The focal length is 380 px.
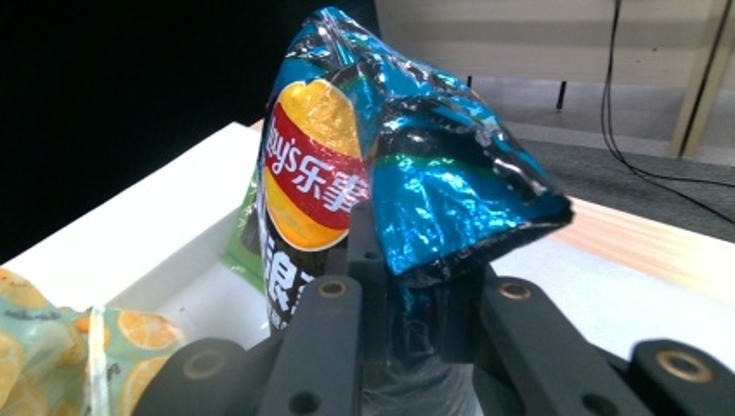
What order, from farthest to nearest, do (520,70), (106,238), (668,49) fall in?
(520,70), (668,49), (106,238)

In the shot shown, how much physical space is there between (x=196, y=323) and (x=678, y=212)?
1.303 meters

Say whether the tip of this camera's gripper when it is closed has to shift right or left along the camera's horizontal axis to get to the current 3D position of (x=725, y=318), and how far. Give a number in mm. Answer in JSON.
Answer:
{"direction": "right", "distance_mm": 187}

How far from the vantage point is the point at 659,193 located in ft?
3.764

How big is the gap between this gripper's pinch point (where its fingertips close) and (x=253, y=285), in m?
0.233

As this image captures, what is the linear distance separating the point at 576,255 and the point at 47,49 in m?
1.167

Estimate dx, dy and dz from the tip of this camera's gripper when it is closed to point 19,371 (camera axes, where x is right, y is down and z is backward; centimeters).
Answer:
(-17.2, 7.1, -6.5)

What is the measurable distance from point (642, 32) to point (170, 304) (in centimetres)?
137.1

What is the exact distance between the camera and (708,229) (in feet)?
3.356

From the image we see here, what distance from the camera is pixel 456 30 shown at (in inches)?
56.86

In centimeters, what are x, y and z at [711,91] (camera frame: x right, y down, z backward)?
(98.4, -33.1, -106.9)

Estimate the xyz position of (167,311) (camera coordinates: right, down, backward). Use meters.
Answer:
(-0.171, 0.089, -0.321)

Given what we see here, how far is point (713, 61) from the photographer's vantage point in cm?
102.7

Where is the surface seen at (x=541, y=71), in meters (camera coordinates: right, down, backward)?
(0.625, -0.483, -1.339)

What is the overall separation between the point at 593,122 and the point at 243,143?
1.434m

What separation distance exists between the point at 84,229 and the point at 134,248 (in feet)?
0.420

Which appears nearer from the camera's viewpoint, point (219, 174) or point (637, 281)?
point (637, 281)

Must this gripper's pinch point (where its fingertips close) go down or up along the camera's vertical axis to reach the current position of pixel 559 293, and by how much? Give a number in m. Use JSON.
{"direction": "down", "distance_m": 0.049}

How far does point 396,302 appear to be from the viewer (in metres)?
0.081

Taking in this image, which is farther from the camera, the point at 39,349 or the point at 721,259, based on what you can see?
the point at 721,259

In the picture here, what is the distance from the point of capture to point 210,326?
294 mm

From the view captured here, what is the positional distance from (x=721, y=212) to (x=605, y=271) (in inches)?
45.49

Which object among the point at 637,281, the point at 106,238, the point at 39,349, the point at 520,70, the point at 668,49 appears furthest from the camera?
the point at 520,70

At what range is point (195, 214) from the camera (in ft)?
1.405

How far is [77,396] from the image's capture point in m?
0.210

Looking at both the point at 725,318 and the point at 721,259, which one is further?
the point at 721,259

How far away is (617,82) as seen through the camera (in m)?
1.211
